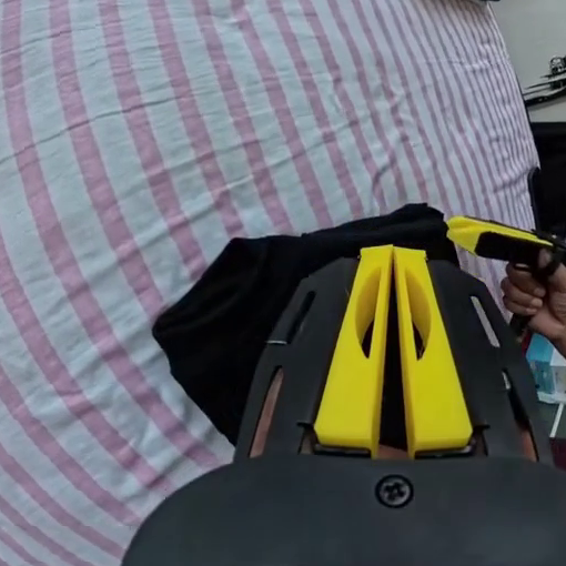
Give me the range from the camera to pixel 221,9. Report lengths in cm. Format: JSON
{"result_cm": 20.7}
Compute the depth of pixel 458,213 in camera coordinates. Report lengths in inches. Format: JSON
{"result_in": 14.8}
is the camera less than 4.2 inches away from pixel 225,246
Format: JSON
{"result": false}
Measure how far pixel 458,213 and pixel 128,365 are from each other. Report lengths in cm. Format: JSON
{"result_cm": 41.5}
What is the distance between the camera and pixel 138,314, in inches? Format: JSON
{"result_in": 7.8}
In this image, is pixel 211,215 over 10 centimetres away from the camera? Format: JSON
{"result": true}
